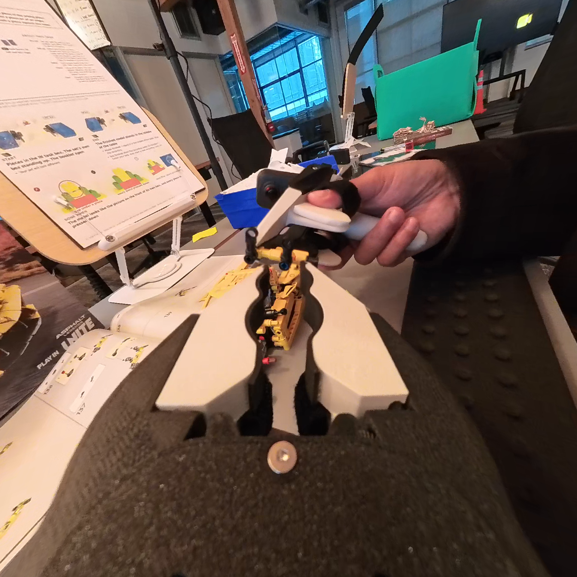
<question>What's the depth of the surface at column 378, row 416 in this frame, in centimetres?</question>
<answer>6 cm</answer>
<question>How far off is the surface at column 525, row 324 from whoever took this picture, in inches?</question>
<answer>7 in</answer>
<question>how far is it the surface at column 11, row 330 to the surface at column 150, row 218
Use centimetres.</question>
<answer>25 cm</answer>
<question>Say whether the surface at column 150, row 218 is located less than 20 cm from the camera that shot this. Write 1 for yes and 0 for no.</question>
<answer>0</answer>
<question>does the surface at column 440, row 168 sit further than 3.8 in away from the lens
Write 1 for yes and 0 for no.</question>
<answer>1</answer>
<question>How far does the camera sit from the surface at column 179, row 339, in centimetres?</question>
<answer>8 cm</answer>
